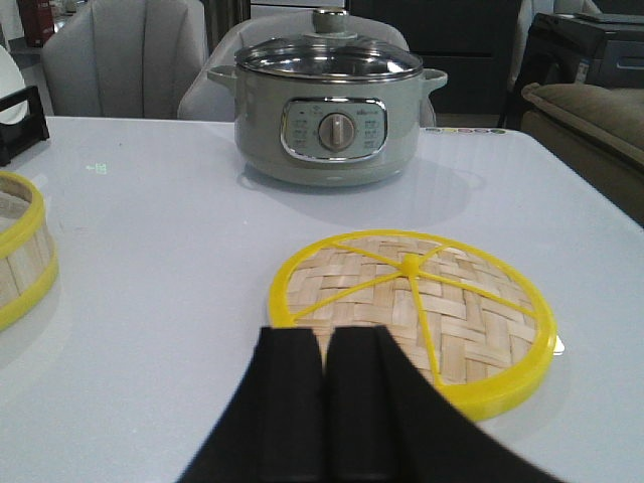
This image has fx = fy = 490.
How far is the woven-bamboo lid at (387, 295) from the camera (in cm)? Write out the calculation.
Physical size: about 21.4 cm
Endpoints: (294, 255), (547, 365)
Apparent size = sqrt((547 - 294)^2 + (365 - 255)^2) = 276 px
Distance from the camera = focal length * physical size / apparent size = 490 * 21.4 / 276 = 38.0 cm
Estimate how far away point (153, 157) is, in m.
0.70
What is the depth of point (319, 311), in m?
0.36
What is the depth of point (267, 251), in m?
0.48
